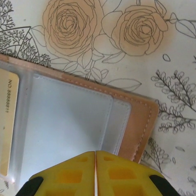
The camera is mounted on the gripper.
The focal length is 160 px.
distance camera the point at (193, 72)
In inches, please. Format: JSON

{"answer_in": 3.2}

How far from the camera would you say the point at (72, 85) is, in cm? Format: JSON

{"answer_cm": 10.1}

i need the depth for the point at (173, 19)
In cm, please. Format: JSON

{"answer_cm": 8.0}

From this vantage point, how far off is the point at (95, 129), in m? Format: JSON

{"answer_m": 0.100}

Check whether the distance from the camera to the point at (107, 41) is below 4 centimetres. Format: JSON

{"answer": false}

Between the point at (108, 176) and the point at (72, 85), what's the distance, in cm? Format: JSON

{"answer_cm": 5.8}

